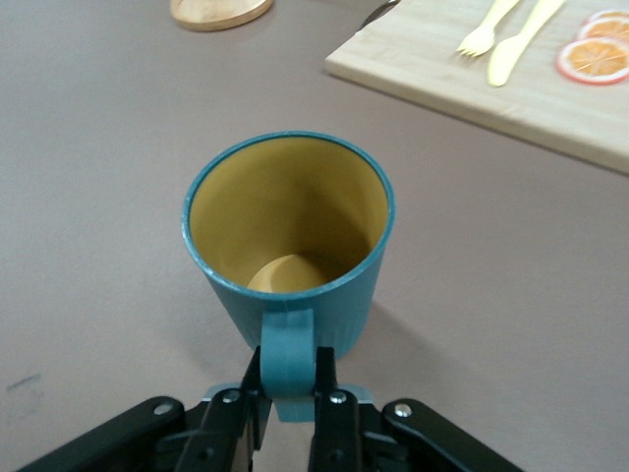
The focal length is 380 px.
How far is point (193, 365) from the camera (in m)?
0.230
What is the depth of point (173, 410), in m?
0.111
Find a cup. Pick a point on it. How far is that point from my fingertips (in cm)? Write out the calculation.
Where the fingertips would meet: pixel (293, 384), depth: about 16.4 cm
Cup: pixel (287, 216), depth: about 21.4 cm
Forward = object depth - fingertip depth = 21.4 - 16.4 = 5.0 cm
Right of the fingertips: about -0.7 cm
Down from the fingertips: about -7.5 cm
Distance = sqrt(forward^2 + right^2 + down^2) = sqrt(5.0^2 + (-0.7)^2 + (-7.5)^2) = 9.0 cm
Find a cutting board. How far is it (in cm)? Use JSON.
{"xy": [403, 56], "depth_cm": 36.8}
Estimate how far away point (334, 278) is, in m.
0.235
